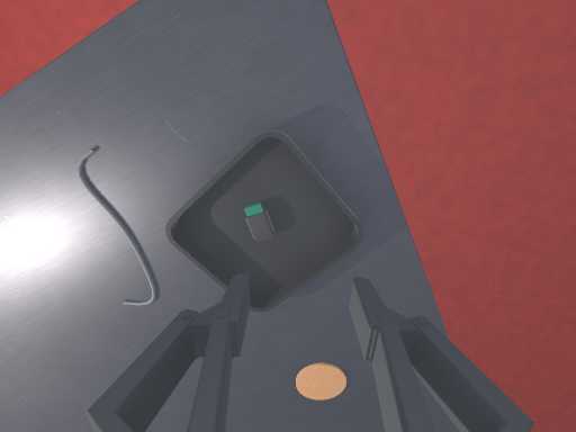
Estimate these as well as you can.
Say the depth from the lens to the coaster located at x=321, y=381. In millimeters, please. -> 445 millimeters
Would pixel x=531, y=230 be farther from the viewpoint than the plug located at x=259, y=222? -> yes
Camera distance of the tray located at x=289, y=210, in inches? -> 13.0 inches
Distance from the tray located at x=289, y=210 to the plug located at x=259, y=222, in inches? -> 1.6 inches
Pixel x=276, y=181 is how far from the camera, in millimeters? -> 315 millimeters
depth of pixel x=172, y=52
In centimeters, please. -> 26.7 centimeters
